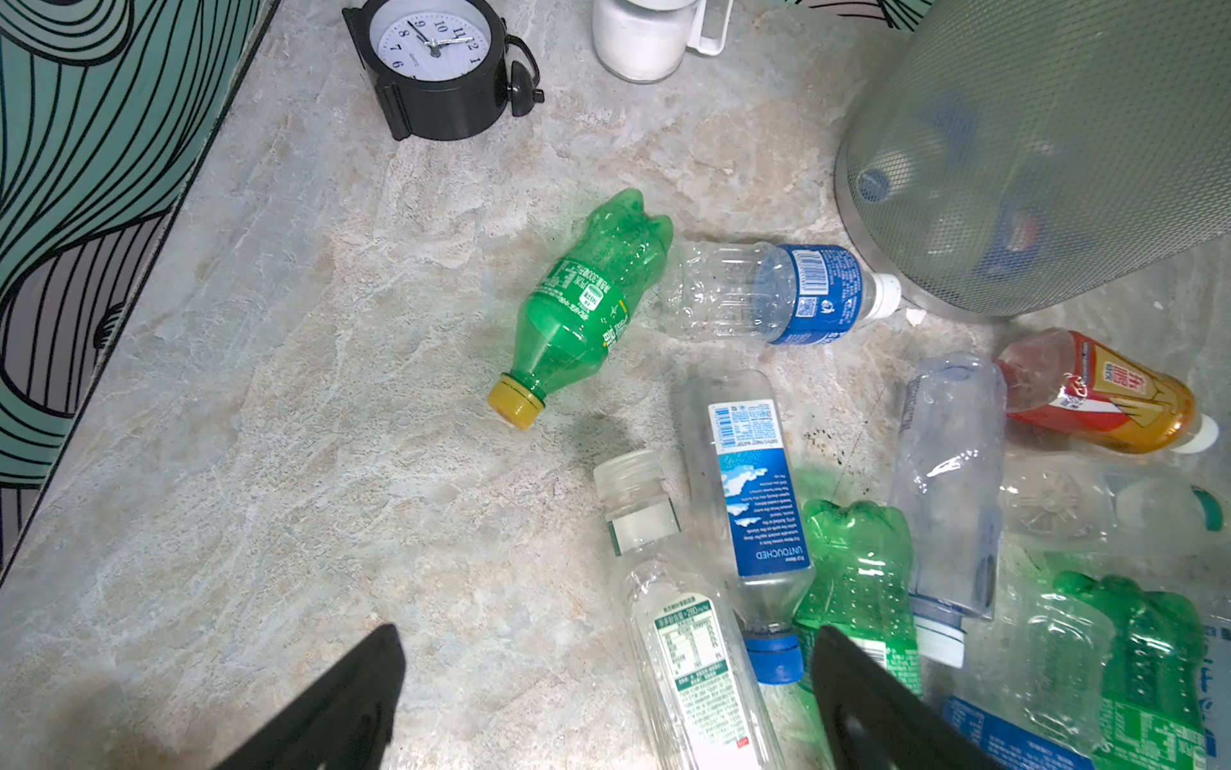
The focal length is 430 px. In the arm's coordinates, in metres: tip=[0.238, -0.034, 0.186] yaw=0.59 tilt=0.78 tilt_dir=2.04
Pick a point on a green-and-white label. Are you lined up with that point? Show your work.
Green-and-white label: at (707, 696)
Going straight down, the gripper lands at: (569, 578)
Offset right in the image ≈ 0.063 m
Offset up in the image ≈ -0.046 m
Image right, in the arm's axes = (cos(yaw), sin(yaw)) = (cos(0.59), sin(0.59)) = (0.831, 0.556)
Image up, in the arm's axes = (-sin(yaw), cos(yaw)) = (-0.556, 0.831)
Move = offset right × image right + offset up × image up = 0.063 × (0.831, 0.556) + (-0.046) × (-0.556, 0.831) = (0.078, -0.003) m
Goal = tip + move = (0.238, -0.034) + (0.078, -0.003) = (0.316, -0.037) m
Length of the move = √(0.078² + (-0.003)²) = 0.078 m
Lined up (within 0.02 m)? 0.078 ≥ 0.02, so no
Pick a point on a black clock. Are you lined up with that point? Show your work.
Black clock: at (433, 46)
Going straight down, the gripper lands at: (569, 578)
Offset right in the image ≈ -0.108 m
Offset up in the image ≈ 0.347 m
Image right, in the arm's axes = (cos(yaw), sin(yaw)) = (cos(0.59), sin(0.59)) = (0.831, 0.556)
Image up, in the arm's axes = (-sin(yaw), cos(yaw)) = (-0.556, 0.831)
Move = offset right × image right + offset up × image up = -0.108 × (0.831, 0.556) + 0.347 × (-0.556, 0.831) = (-0.283, 0.228) m
Goal = tip + move = (0.238, -0.034) + (-0.283, 0.228) = (-0.045, 0.194) m
Length of the move = √((-0.283)² + 0.228²) = 0.363 m
Lined up (within 0.02 m)? 0.363 ≥ 0.02, so no
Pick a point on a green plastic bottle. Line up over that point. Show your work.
Green plastic bottle: at (579, 306)
Going straight down, the gripper lands at: (569, 578)
Offset right in the image ≈ 0.000 m
Offset up in the image ≈ 0.141 m
Image right, in the arm's axes = (cos(yaw), sin(yaw)) = (cos(0.59), sin(0.59)) = (0.831, 0.556)
Image up, in the arm's axes = (-sin(yaw), cos(yaw)) = (-0.556, 0.831)
Move = offset right × image right + offset up × image up = 0.000 × (0.831, 0.556) + 0.141 × (-0.556, 0.831) = (-0.078, 0.117) m
Goal = tip + move = (0.238, -0.034) + (-0.078, 0.117) = (0.160, 0.083) m
Length of the move = √((-0.078)² + 0.117²) = 0.141 m
Already lined up (within 0.02 m)? 0.141 ≥ 0.02, so no
